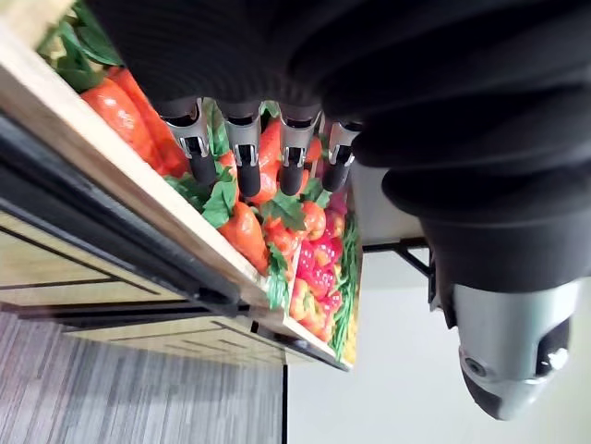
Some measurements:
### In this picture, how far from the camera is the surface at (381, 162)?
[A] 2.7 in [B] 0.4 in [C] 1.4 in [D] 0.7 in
A

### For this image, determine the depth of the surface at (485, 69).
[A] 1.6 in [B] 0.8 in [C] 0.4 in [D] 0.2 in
A

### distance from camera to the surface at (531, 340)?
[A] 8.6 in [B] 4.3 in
B

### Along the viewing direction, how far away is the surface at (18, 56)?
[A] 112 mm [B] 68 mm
B

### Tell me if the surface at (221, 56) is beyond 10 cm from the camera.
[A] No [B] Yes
A

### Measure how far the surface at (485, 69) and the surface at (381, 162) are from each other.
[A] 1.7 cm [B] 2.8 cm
B

